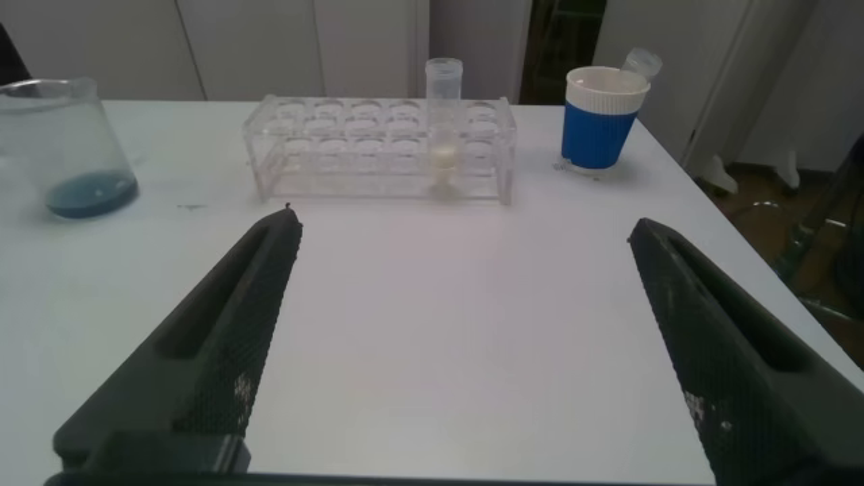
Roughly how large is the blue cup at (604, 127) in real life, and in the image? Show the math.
True size ≈ 10.5 cm
Edges: (601, 171), (609, 68)
Size in pixels = √((609 - 601)² + (171 - 68)²) = 103 px
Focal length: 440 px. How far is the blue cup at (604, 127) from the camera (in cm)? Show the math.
Distance = focal length · true size / size in pixels = 440 · 10.5 / 103 = 44.9 cm
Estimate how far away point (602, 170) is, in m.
0.46
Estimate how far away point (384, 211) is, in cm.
40.2
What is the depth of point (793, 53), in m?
1.56
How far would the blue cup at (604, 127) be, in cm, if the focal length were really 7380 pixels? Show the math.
Distance = focal length · true size / size in pixels = 7380 · 10.5 / 103 = 752.3 cm
